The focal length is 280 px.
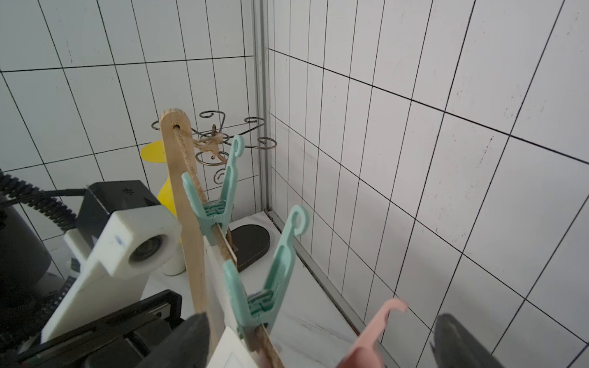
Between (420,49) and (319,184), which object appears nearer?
(420,49)

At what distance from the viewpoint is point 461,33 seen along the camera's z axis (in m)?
0.285

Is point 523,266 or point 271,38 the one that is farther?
point 271,38

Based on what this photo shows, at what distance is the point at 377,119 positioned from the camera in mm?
429

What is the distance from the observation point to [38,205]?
0.183 metres

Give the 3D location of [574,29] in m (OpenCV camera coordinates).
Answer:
(0.234, -0.120, 0.203)

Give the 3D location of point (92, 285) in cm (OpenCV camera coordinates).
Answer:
(-11.1, 5.2, 16.8)

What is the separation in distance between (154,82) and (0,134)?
0.271 meters

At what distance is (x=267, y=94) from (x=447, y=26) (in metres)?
0.536

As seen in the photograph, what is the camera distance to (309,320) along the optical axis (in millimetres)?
601

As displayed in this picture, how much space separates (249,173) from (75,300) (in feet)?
2.318

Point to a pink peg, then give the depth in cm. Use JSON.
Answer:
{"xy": [358, 357], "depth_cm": 9.6}

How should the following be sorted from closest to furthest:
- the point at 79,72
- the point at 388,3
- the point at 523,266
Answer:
the point at 523,266 → the point at 388,3 → the point at 79,72

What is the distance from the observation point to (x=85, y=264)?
162mm

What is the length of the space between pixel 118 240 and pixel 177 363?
9.5 centimetres

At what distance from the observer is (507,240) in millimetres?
294

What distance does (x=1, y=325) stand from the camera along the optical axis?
197mm

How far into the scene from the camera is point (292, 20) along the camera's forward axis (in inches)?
22.66
